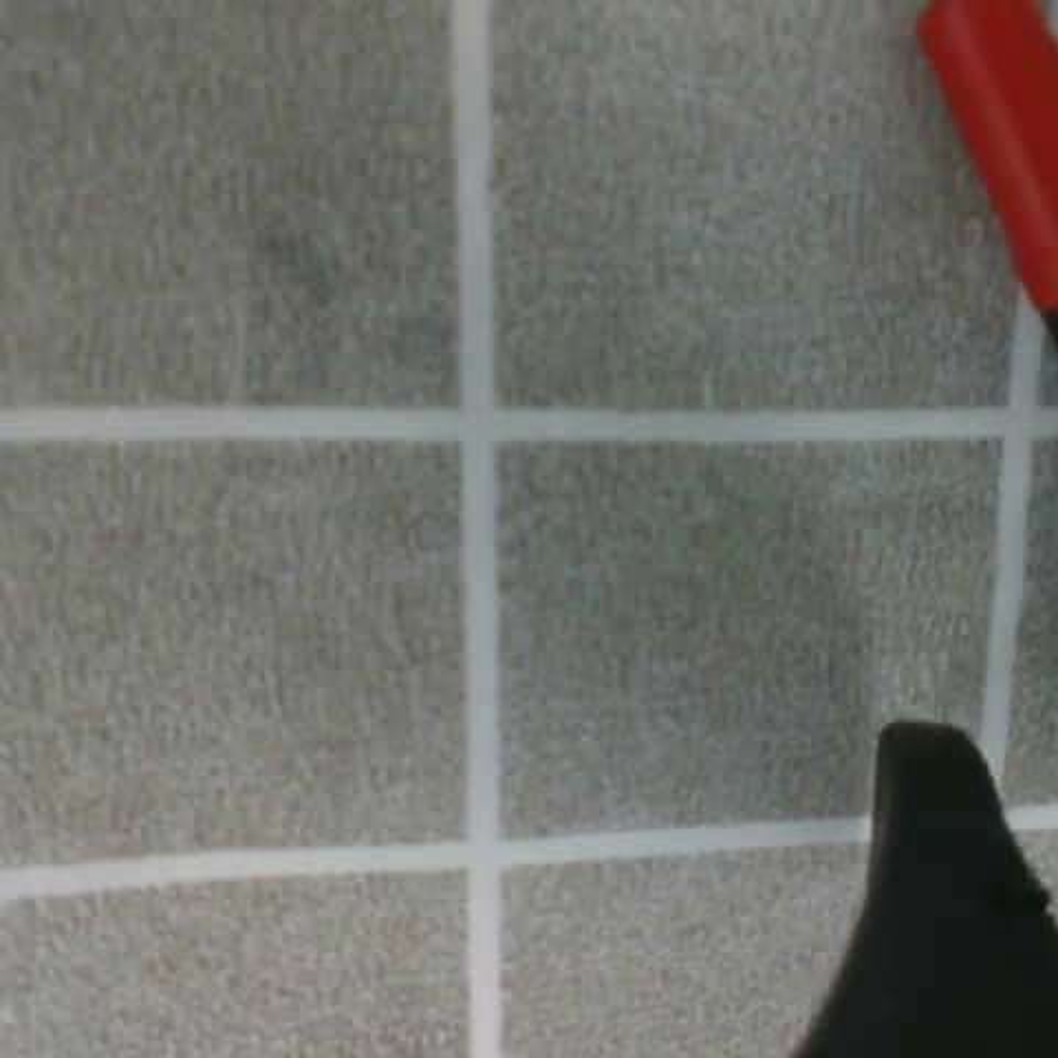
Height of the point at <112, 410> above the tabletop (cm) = 0
